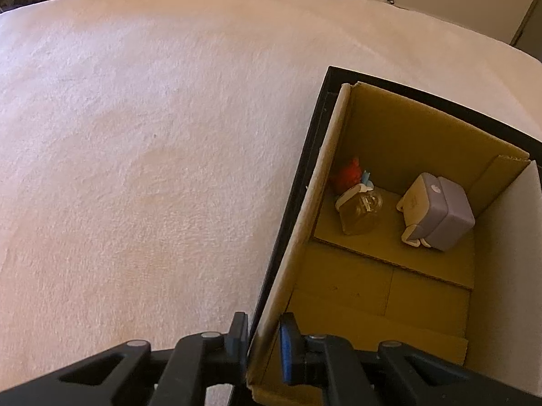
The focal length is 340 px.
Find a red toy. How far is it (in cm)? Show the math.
Position in the image: (346, 178)
Edges: (332, 190), (360, 167)
Apparent size = sqrt((360 - 332)**2 + (190 - 167)**2) = 36 px
True size ~ 2.6 cm
Depth = focal length * true size / apparent size = 340 * 2.6 / 36 = 24.6 cm
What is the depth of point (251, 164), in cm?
27.0
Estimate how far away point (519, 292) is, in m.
0.16
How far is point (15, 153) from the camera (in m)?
0.28
